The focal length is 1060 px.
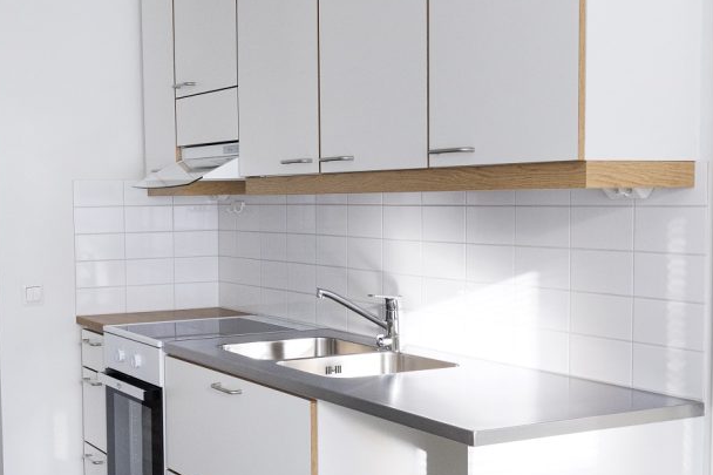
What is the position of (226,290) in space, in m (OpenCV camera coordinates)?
(-0.54, 0.22, 4.37)

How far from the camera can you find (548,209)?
8.89 ft

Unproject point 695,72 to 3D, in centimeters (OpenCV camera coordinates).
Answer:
(71, -35, 231)

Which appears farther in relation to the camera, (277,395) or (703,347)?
(277,395)

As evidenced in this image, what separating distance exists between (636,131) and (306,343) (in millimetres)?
1579

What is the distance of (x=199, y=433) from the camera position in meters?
3.18

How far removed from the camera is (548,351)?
2.71m

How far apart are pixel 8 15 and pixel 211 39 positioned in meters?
0.90

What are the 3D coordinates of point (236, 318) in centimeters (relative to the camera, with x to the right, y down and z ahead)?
(-46, 31, 400)

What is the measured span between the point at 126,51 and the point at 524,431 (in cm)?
264

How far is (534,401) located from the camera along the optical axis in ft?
7.77

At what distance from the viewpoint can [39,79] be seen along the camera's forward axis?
400cm

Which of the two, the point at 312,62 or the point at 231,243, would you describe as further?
the point at 231,243

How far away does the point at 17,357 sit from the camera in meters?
4.00

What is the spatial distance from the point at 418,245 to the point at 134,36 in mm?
1685

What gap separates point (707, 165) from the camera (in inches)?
90.7

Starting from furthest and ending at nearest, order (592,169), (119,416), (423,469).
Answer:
(119,416) > (423,469) > (592,169)

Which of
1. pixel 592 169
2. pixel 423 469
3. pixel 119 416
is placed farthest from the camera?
pixel 119 416

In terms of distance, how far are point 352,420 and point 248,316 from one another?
5.03ft

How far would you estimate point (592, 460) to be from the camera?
2260 mm

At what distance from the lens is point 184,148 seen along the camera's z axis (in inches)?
154

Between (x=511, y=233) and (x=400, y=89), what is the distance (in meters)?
0.50

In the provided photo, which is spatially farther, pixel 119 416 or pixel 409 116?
pixel 119 416
